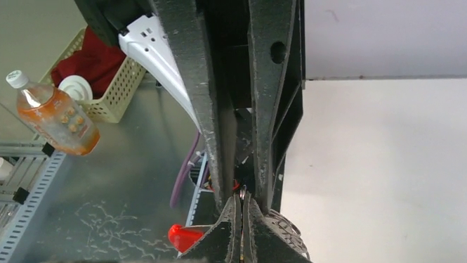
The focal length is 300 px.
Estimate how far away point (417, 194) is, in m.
0.510
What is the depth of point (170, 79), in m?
0.440
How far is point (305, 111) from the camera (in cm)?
64.9
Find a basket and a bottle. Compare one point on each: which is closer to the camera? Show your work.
Basket: at (105, 109), depth ≈ 66.8 cm
Bottle: at (49, 110), depth ≈ 56.5 cm
Depths: 56.5 < 66.8
Answer: bottle
